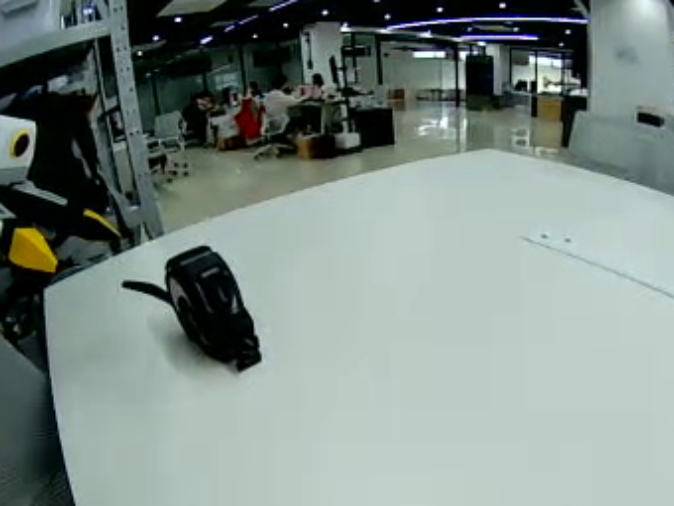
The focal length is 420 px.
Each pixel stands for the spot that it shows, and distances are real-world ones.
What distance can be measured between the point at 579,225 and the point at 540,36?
20.737 feet

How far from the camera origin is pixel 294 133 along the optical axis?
496.5 cm

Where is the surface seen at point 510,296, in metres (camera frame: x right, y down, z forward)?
(0.174, 0.039, 0.396)

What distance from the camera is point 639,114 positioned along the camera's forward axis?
13.589 feet

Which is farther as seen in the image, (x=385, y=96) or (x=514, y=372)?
(x=385, y=96)

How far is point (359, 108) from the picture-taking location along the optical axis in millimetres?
4860

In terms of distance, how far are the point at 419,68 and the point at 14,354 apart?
6416 mm

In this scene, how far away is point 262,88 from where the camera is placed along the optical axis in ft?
19.164

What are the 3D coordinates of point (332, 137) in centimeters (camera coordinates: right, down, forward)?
(-5.9, -131.7, 466.2)

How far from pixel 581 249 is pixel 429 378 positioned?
1.114 feet

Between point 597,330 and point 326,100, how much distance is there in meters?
4.886

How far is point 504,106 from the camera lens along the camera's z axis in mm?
5715

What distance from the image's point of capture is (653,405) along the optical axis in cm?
23.6

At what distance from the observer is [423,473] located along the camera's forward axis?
219mm

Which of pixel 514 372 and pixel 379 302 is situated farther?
pixel 379 302

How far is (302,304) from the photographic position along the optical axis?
16.26 inches

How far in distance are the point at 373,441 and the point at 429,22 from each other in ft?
22.483

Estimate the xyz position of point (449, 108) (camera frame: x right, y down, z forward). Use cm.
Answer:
(153.7, -208.6, 554.1)

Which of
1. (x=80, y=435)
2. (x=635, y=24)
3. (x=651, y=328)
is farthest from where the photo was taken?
(x=635, y=24)

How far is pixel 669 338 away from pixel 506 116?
19.310 ft

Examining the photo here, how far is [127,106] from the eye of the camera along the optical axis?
3.129 feet

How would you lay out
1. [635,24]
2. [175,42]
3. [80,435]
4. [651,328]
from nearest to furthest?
[80,435]
[651,328]
[635,24]
[175,42]
